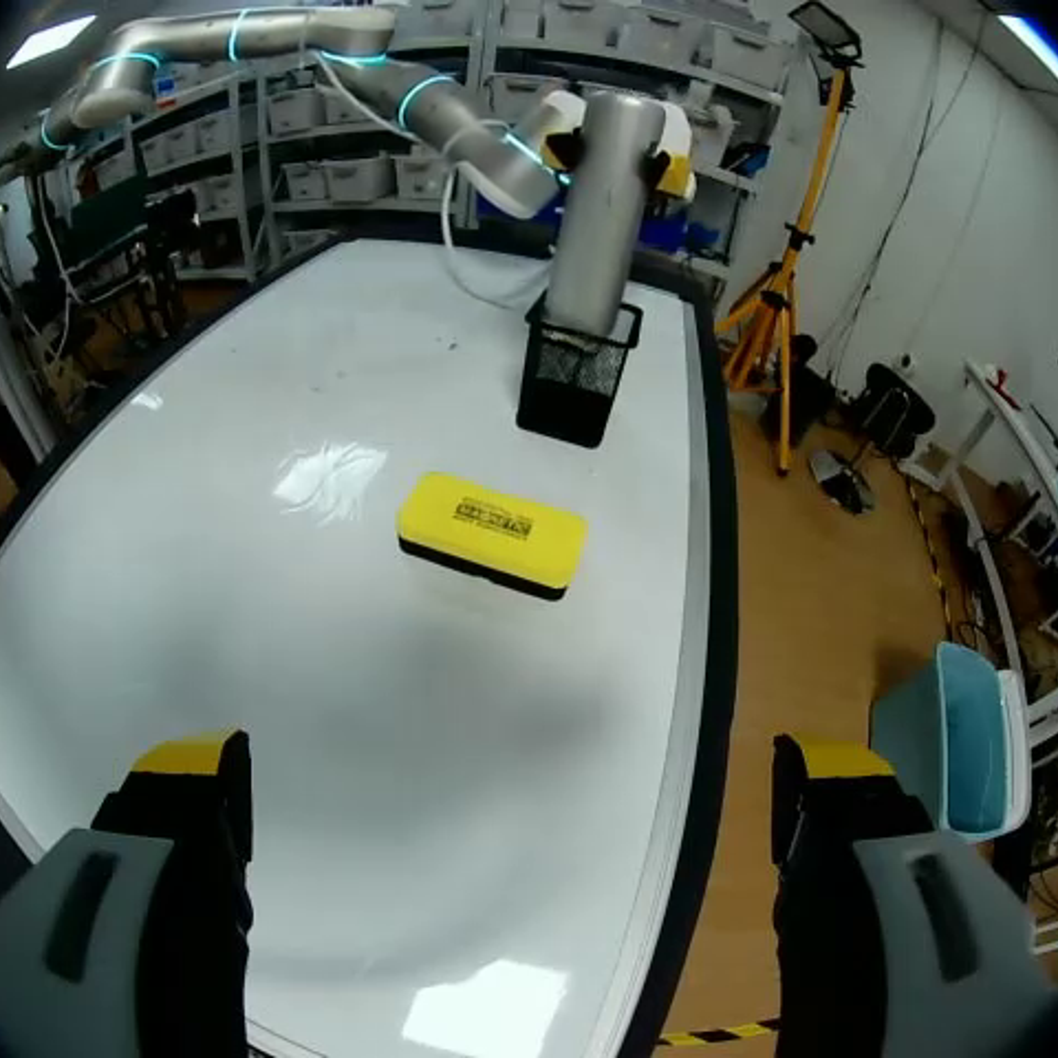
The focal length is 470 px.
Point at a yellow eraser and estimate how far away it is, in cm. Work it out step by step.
Pixel: (516, 541)
Endpoints: (403, 507), (578, 561)
Span in the image = √((578 - 403)² + (561 - 507)²) = 183 px
Real span ≈ 11.0 cm
Distance = focal length × real span / span in the image = 470 × 11.0 / 183 = 28.3 cm
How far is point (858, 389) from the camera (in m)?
2.07
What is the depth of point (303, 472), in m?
0.32
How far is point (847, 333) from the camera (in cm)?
186.9
